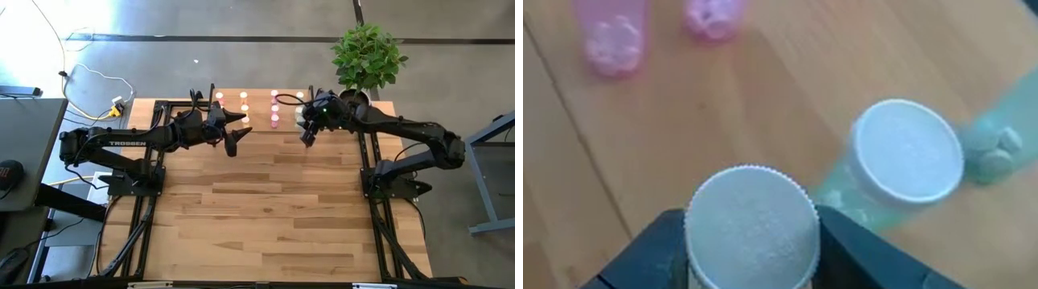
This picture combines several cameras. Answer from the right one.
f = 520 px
Q1. What's the depth of the point at x=726, y=130 in this frame, in millimetres?
A1. 185

Q2. So how far is the shelf at x=549, y=115 from the point at x=946, y=70, in millimetres?
A2. 241

Q3. Which of the shelf at x=549, y=115 and the white-capped bottle at x=752, y=236 is at the greater distance from the camera?
A3. shelf

Q4. Please tell me the depth of the point at x=749, y=114 as seen from the camera. Use millimetres.
A4. 191

Q5. Which has the lower depth value, the point at x=695, y=158 or the point at x=879, y=157?
A5. point at x=879, y=157

Q6. Estimate how far from the lens the point at x=530, y=230 is. Use millimetres.
A6. 291

Q7. Work out which of the point at x=946, y=70 and the point at x=902, y=204 is closer to the camera.
A7. point at x=902, y=204

Q8. What's the 3D distance the white-capped bottle at x=752, y=236 to the point at x=902, y=204, in millimetres?
A8. 42

